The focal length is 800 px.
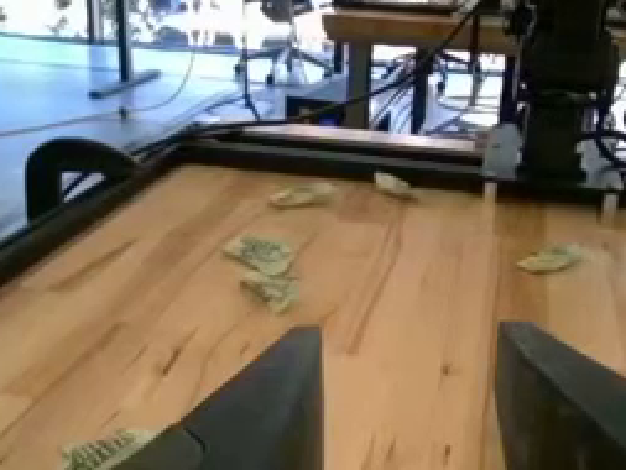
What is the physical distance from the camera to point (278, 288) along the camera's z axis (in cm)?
54.7

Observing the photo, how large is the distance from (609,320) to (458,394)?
14.4cm

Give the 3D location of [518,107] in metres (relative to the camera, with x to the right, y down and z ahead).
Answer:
(0.192, -0.119, 0.742)

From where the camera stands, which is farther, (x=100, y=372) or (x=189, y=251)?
(x=189, y=251)

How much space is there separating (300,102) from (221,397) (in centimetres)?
302.0

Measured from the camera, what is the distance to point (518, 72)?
0.712 m

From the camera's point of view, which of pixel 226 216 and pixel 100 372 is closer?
pixel 100 372

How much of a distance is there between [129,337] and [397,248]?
227 mm

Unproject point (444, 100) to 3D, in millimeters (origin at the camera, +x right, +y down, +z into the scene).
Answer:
(559, -574, 3387)

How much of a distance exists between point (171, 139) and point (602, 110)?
0.418 meters

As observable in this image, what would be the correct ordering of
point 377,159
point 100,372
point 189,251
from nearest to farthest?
point 100,372
point 189,251
point 377,159

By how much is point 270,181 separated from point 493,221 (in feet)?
0.711

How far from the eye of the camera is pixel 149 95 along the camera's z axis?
179.43 inches

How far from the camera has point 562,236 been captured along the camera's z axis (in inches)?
25.84

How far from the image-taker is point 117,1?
181.78 inches

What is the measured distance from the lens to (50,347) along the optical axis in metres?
0.470

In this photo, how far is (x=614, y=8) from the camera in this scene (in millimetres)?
630

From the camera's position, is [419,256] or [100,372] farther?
[419,256]

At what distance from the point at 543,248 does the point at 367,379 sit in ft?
0.805

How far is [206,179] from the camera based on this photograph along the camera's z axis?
764 millimetres

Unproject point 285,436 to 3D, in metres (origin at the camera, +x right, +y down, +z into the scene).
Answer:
(-0.002, 0.018, 0.073)

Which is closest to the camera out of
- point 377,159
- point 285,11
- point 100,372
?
point 100,372

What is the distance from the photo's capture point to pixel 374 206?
0.709 metres
